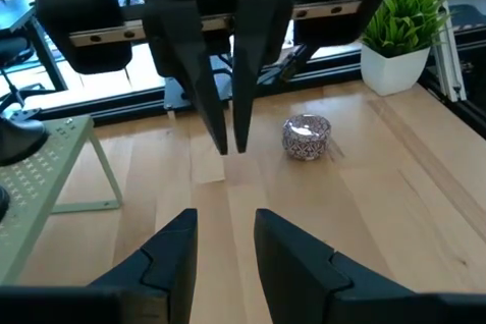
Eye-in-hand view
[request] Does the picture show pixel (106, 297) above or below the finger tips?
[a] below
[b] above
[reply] a
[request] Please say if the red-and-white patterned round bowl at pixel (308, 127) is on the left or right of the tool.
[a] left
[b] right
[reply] b
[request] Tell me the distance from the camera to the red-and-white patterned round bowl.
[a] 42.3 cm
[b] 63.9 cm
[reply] a
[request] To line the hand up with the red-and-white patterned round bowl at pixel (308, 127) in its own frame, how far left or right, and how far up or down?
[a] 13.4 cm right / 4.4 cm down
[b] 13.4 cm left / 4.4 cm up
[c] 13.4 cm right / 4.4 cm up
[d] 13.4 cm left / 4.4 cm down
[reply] a
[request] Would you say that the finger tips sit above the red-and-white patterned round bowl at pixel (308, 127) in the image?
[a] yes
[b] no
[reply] b
